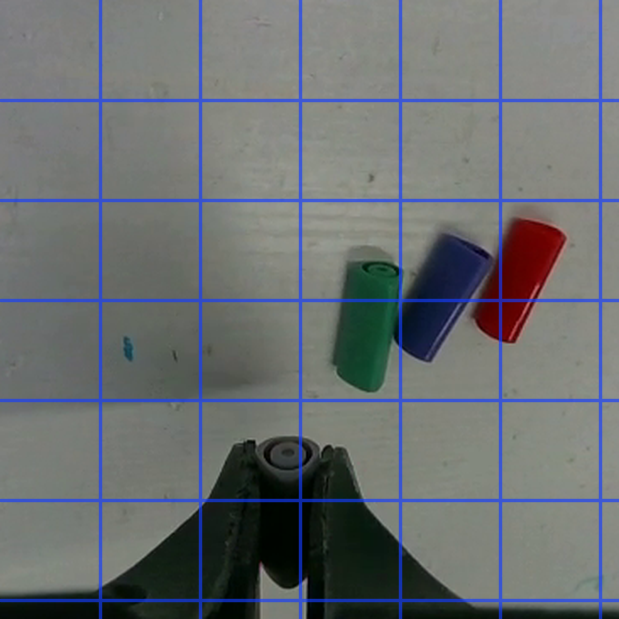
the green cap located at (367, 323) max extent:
0.03 m.
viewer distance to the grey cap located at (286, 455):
0.14 m.
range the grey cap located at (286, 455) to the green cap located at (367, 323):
0.04 m.
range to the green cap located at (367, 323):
0.16 m.
